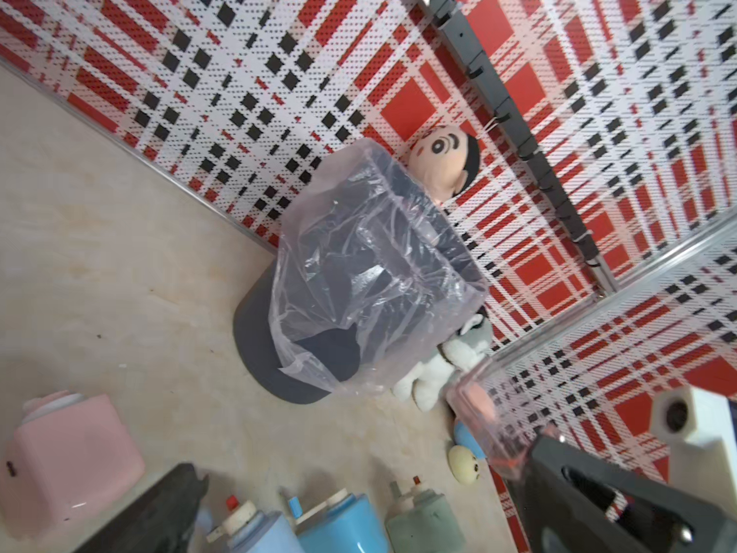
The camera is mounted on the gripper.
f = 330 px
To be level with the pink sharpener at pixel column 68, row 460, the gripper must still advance 3.0 inches.
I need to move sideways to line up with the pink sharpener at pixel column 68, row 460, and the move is 7.1 inches to the left.
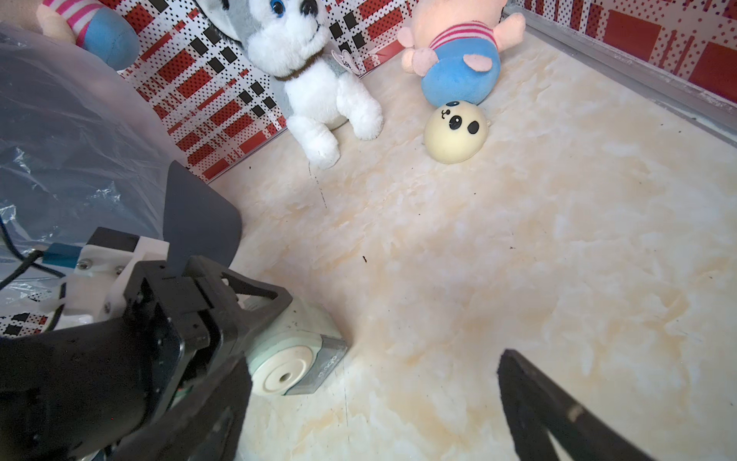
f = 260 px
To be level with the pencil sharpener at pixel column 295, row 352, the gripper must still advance 2.8 inches.
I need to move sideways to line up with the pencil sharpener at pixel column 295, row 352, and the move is 2.3 inches to the left.
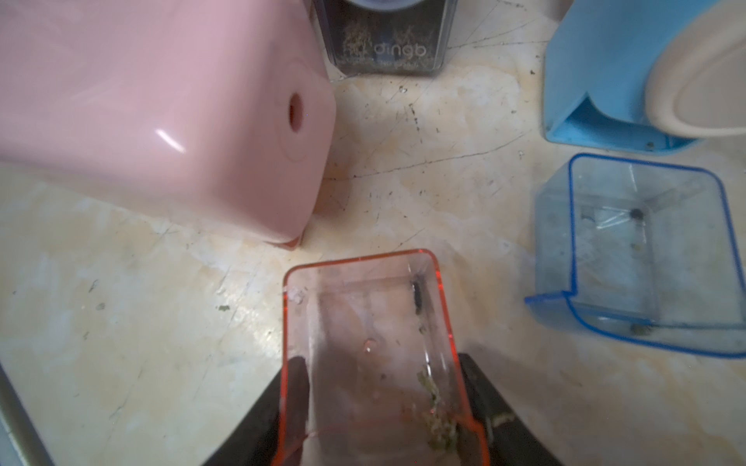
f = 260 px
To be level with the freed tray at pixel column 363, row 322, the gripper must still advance 0.7 inches.
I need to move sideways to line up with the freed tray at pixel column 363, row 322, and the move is 0.2 inches to the left.
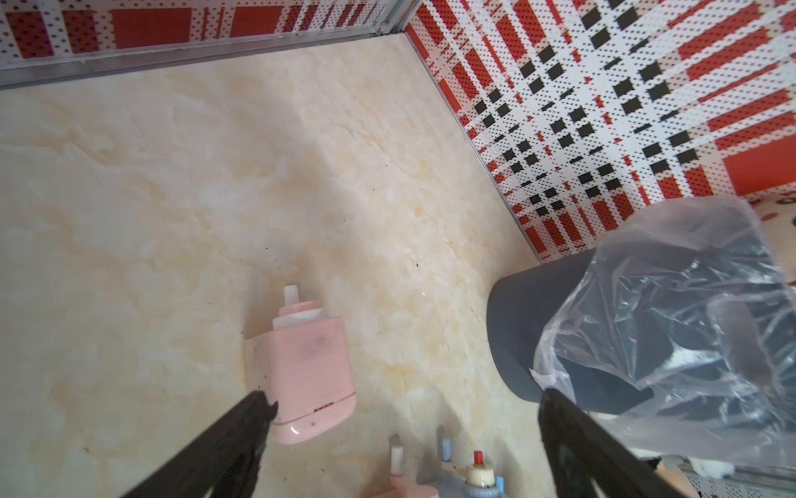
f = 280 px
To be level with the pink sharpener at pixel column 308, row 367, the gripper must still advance 2.5 inches.
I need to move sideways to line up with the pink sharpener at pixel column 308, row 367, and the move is 2.3 inches to the left.
